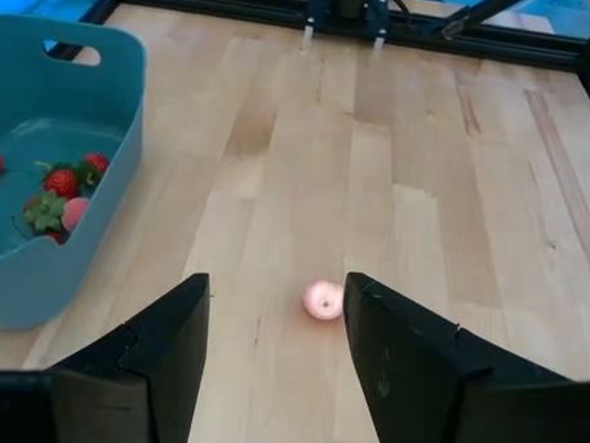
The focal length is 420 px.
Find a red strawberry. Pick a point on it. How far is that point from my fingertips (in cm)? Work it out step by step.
Where the fingertips would meet: at (279, 294), depth ~ 11.0 cm
Red strawberry: at (61, 182), depth ~ 38.7 cm
Ahead = object depth - fingertip depth = 38.7 - 11.0 = 27.7 cm
Right of the fingertips ~ -17.7 cm
Down from the fingertips ~ -5.5 cm
Total distance = sqrt(ahead**2 + right**2 + down**2) = sqrt(27.7**2 + (-17.7)**2 + (-5.5)**2) = 33.3 cm
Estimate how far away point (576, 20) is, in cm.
67.9
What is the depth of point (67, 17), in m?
0.61
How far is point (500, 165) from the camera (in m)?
0.48
